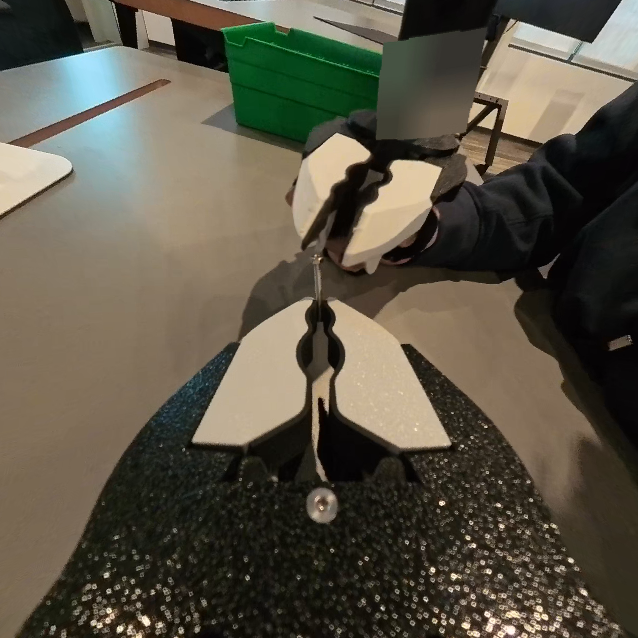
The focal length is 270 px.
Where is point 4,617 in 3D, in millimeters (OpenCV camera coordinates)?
(-115, 109, 98)

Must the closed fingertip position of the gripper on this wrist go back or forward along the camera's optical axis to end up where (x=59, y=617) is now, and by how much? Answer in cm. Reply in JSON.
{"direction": "back", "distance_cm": 10.4}

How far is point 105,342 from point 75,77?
53.7 centimetres

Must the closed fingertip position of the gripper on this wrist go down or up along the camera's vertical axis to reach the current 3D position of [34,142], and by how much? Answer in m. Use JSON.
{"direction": "up", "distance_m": 0.184}

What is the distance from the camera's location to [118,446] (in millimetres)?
136

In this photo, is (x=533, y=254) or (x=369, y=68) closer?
(x=533, y=254)

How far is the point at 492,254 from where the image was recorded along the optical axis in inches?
11.02

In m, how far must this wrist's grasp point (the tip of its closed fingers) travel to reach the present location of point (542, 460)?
0.178

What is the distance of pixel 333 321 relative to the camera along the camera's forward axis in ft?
0.359

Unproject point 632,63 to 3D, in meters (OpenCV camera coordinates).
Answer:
(3.177, -2.591, 2.712)

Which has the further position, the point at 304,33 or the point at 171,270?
the point at 304,33

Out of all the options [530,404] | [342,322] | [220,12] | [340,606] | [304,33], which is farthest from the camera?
[220,12]

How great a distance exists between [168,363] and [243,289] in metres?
0.078

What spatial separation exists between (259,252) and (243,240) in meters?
0.022

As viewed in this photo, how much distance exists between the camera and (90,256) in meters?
0.208

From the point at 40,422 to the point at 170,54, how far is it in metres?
4.460

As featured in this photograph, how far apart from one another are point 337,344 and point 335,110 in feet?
1.365

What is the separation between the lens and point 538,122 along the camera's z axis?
3122 millimetres

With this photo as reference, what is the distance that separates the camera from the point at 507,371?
213mm

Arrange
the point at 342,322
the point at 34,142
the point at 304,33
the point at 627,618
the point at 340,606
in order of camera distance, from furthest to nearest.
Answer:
1. the point at 304,33
2. the point at 34,142
3. the point at 627,618
4. the point at 342,322
5. the point at 340,606

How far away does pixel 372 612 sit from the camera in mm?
38

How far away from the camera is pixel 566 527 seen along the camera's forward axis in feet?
0.495

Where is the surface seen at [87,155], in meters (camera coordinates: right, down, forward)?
(-0.254, -0.180, 0.294)

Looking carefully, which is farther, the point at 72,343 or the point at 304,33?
the point at 304,33

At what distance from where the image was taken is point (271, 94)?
0.381 meters

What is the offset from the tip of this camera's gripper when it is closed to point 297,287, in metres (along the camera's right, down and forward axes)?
(-0.019, -0.018, 0.085)

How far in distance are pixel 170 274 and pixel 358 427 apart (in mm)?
202
